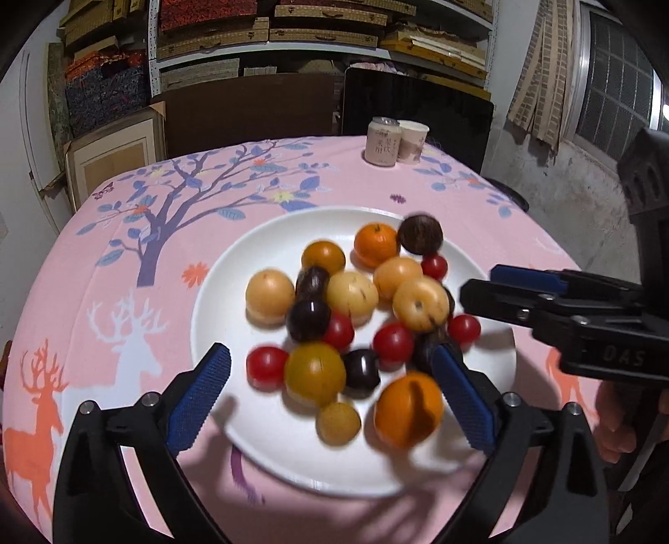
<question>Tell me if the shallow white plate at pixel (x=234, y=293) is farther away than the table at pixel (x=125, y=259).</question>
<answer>No.</answer>
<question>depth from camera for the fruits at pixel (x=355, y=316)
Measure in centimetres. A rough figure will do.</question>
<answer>It's 19 centimetres away.</answer>
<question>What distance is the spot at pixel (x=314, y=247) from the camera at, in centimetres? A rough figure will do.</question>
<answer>I'd say 21 centimetres.</answer>
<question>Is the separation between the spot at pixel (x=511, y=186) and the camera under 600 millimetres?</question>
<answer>No.</answer>
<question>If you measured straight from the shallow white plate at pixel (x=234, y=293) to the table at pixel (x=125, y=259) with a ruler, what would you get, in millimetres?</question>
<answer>They're about 176 millimetres apart.</answer>
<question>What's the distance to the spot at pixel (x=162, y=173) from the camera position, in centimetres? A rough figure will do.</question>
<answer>Around 40 centimetres.</answer>
